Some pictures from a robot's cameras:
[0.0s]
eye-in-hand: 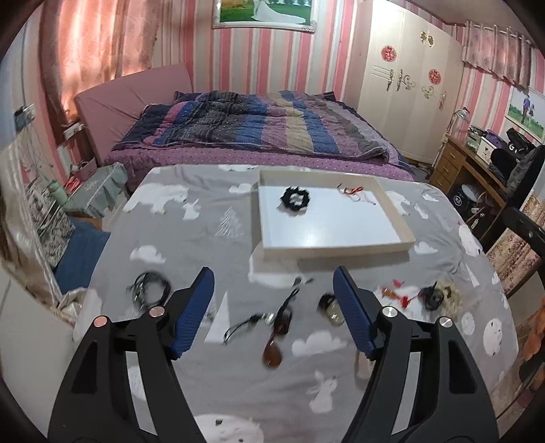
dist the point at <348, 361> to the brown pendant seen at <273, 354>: 0.4 ft
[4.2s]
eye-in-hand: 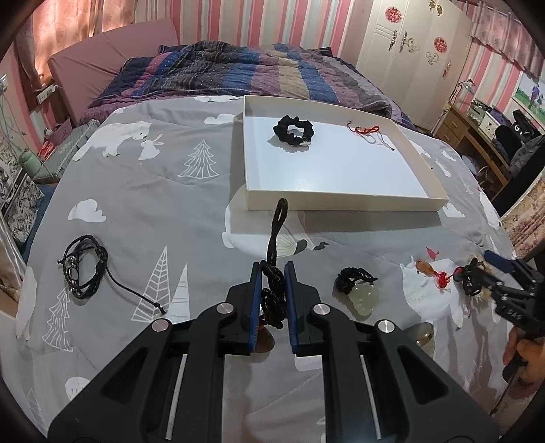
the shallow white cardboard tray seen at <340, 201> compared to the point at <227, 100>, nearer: the shallow white cardboard tray seen at <340, 201>
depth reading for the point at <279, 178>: 0.9 ft
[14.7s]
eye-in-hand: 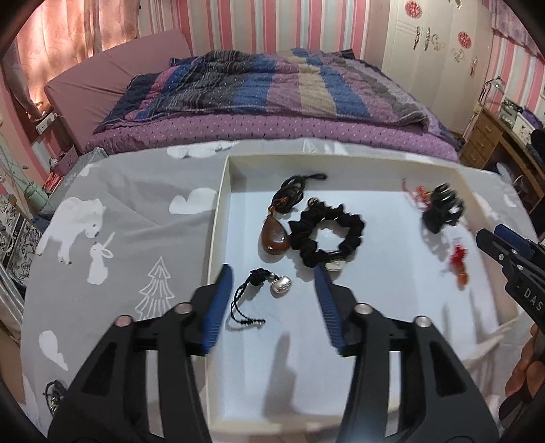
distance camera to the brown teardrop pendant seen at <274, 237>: 0.6 ft
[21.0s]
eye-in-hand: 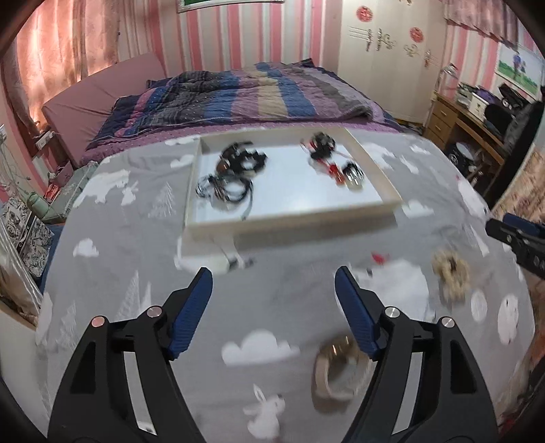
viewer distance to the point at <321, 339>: 0.7 ft
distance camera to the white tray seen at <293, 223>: 1.0 ft
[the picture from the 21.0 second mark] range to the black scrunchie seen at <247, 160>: 1.3 ft
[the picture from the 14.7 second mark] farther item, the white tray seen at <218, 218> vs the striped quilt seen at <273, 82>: the striped quilt
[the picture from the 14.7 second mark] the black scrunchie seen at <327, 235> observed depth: 0.6 ft
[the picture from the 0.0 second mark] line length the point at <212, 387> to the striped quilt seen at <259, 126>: 4.9 ft
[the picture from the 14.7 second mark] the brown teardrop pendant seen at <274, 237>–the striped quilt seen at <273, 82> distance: 3.8 ft
